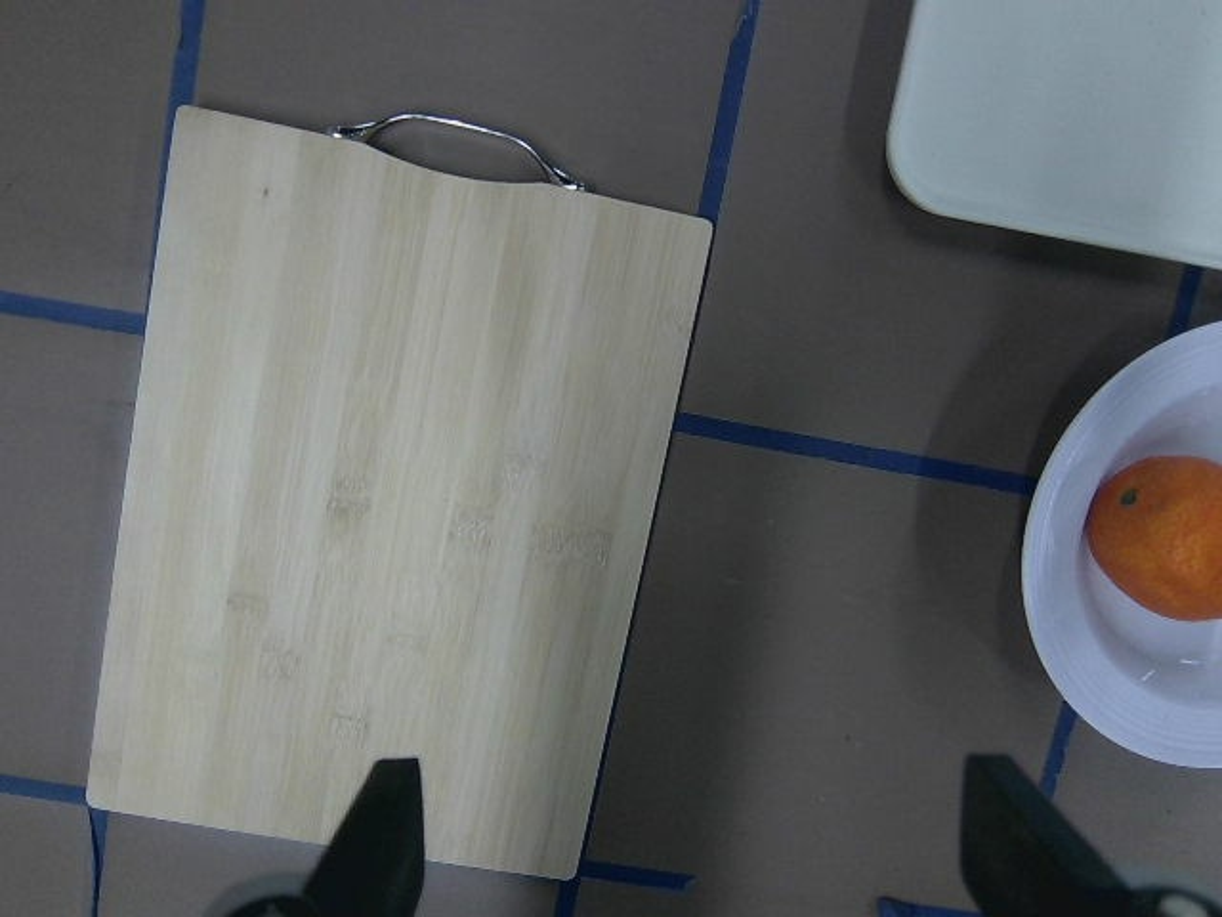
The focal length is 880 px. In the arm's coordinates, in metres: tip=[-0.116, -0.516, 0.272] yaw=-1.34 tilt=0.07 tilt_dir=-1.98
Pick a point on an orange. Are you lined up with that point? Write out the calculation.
Orange: at (1156, 514)
Going straight down, the gripper lands at: (610, 500)
Error right in the image ≈ 0.241 m
Error up in the image ≈ -0.002 m
Image right, in the arm's axes = (cos(yaw), sin(yaw)) = (cos(-1.34), sin(-1.34)) = (0.229, -0.973)
Image up, in the arm's axes = (-sin(yaw), cos(yaw)) = (0.973, 0.229)
Move = error right * image right + error up * image up = 0.241 * (0.229, -0.973) + (-0.002) * (0.973, 0.229) = (0.053, -0.235) m
New position = tip + move = (-0.116, -0.516) + (0.053, -0.235) = (-0.063, -0.751) m
Length of the move = sqrt(0.053^2 + (-0.235)^2) = 0.241 m
Lined up (within 0.02 m)? 0.241 >= 0.02, so no
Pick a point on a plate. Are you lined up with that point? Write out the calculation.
Plate: at (1138, 673)
Going straight down, the gripper lands at: (610, 500)
Error right in the image ≈ 0.262 m
Error up in the image ≈ -0.090 m
Image right, in the arm's axes = (cos(yaw), sin(yaw)) = (cos(-1.34), sin(-1.34)) = (0.229, -0.973)
Image up, in the arm's axes = (-sin(yaw), cos(yaw)) = (0.973, 0.229)
Move = error right * image right + error up * image up = 0.262 * (0.229, -0.973) + (-0.090) * (0.973, 0.229) = (-0.028, -0.276) m
New position = tip + move = (-0.116, -0.516) + (-0.028, -0.276) = (-0.144, -0.792) m
Length of the move = sqrt((-0.028)^2 + (-0.276)^2) = 0.277 m
Lined up (within 0.02 m)? 0.277 >= 0.02, so no
